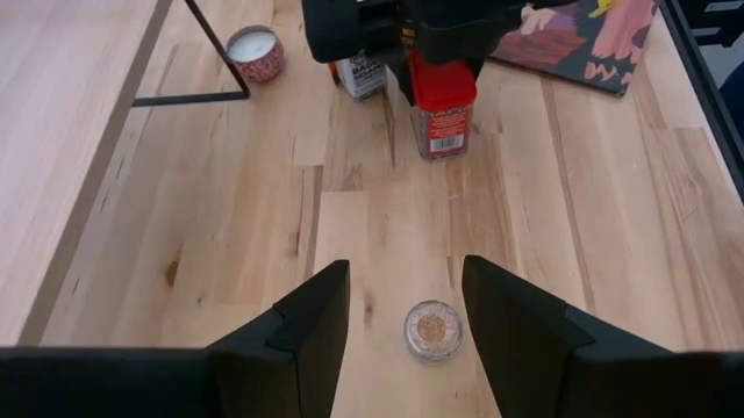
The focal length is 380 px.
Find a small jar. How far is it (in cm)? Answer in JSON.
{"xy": [445, 91], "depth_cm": 29.5}
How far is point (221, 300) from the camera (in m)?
0.33
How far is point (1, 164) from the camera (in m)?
0.23
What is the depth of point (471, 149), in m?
0.37
